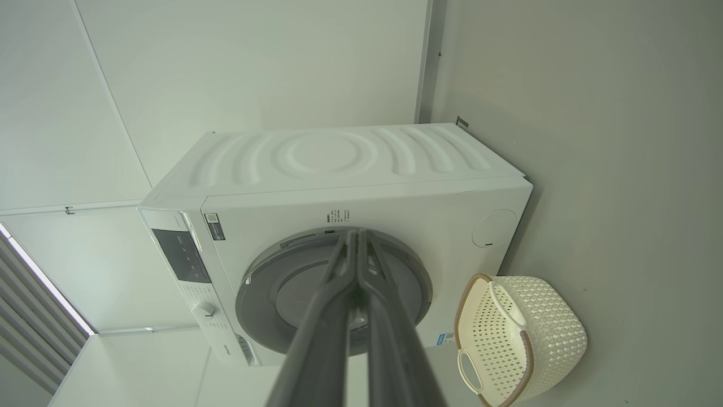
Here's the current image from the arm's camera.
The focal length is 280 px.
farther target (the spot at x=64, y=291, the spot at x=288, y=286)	The spot at x=64, y=291.
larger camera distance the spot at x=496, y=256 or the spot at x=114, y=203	The spot at x=114, y=203.
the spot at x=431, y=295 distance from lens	670 millimeters.
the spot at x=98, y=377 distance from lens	1307 millimeters.
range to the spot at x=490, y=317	701 millimeters.
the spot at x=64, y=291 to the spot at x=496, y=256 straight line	1945 millimeters.
